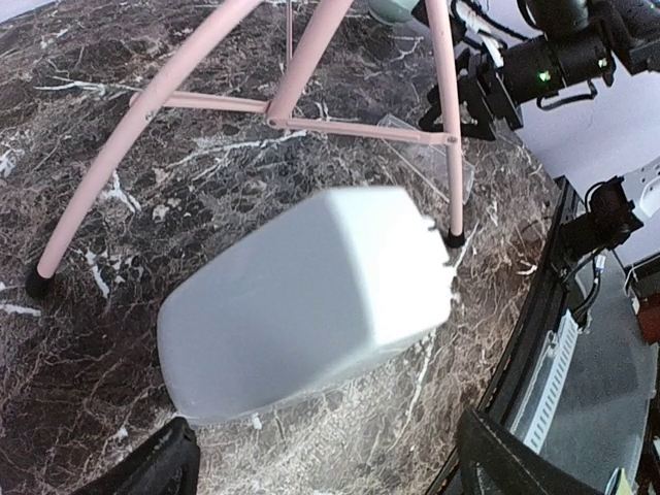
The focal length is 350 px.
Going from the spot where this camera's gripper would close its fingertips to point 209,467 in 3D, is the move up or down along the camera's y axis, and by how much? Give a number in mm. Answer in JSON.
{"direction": "down", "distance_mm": 96}

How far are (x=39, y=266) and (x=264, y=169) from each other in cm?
20.8

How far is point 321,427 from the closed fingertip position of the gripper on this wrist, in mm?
174

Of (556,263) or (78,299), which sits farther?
(556,263)

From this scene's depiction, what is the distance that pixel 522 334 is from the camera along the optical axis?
1.229ft

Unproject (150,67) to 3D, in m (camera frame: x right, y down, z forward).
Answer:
(-0.181, -0.192, 0.311)

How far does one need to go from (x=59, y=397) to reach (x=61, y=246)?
0.336 ft

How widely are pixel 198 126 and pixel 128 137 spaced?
0.533ft

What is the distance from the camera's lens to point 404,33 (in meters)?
0.569

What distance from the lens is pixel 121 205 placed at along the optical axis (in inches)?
9.82

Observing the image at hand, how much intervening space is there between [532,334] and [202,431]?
387 mm

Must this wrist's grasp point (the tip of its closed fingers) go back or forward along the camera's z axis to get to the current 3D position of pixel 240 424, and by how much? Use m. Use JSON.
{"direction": "forward", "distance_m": 0.132}

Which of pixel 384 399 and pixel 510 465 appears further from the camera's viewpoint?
pixel 384 399

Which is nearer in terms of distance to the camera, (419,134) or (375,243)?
(375,243)

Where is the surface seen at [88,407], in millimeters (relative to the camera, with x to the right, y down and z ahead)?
(-156, 106, 185)

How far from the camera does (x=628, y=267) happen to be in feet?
2.004

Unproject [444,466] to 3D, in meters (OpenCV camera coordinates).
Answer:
(0.114, 0.200, 0.269)

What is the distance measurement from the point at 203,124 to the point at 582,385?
588 mm

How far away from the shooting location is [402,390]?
0.285 metres

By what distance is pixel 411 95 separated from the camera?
476mm

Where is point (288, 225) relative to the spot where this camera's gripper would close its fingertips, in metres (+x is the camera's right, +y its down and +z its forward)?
(-0.011, -0.060, -0.003)

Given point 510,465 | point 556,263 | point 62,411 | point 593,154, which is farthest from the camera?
point 593,154

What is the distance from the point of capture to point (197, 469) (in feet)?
0.294

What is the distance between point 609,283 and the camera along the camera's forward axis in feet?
1.791

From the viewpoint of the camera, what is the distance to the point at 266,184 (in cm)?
31.3

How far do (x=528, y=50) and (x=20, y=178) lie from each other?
45.6 centimetres

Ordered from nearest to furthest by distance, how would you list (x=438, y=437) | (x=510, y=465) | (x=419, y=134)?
(x=510, y=465) → (x=419, y=134) → (x=438, y=437)
